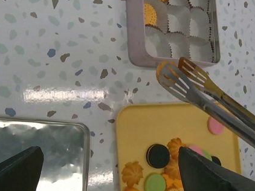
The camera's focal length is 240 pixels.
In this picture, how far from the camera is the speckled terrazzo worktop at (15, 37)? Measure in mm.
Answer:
363 millimeters
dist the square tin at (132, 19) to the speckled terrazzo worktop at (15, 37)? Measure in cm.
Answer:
20.2 centimeters
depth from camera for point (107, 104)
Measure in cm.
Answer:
41.8 centimeters
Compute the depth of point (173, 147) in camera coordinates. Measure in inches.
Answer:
18.0 inches
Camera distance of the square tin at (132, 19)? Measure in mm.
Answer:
440 millimeters
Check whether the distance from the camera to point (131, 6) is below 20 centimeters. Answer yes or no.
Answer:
no
